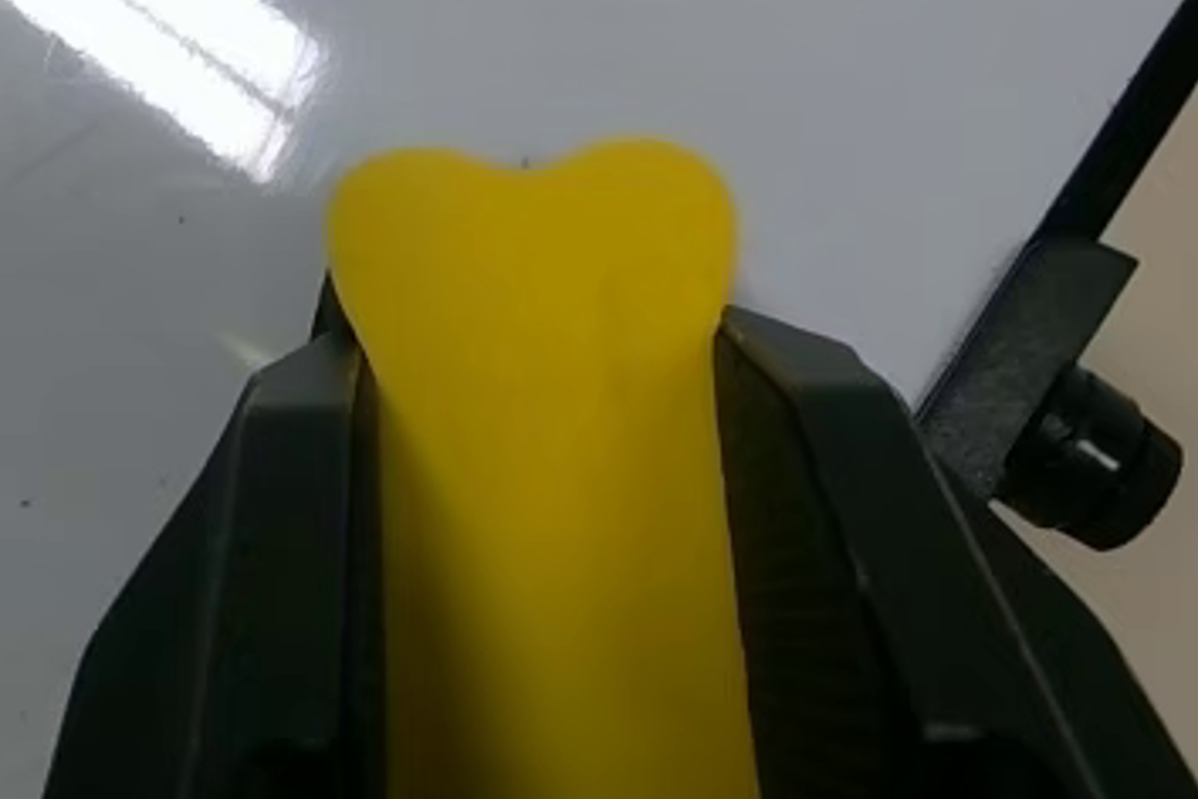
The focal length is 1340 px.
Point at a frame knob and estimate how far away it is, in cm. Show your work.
Location: (1094, 445)
Edge pixels: (1031, 427), (1156, 513)
Span in pixels = √((1156 − 1031)² + (513 − 427)²) = 152 px
Physical span ≈ 1.3 cm
Depth = focal length × physical span / span in pixels = 1340 × 1.3 / 152 = 11.5 cm
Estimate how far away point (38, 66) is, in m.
0.117
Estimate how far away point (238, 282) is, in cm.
11.4
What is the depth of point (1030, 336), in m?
0.108
